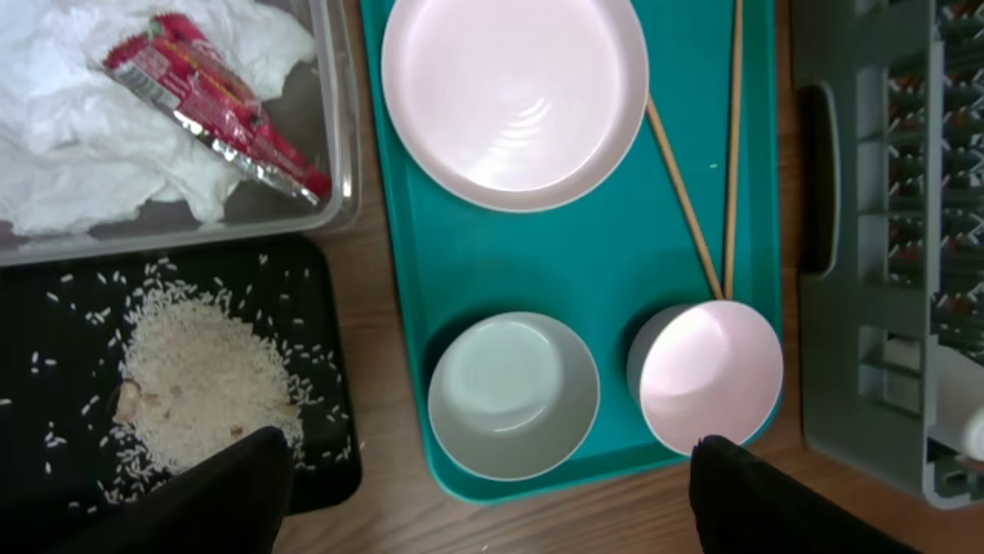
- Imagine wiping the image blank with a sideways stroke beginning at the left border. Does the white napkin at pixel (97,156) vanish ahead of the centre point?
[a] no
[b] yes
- b
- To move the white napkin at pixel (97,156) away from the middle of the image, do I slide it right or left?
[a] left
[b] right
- a
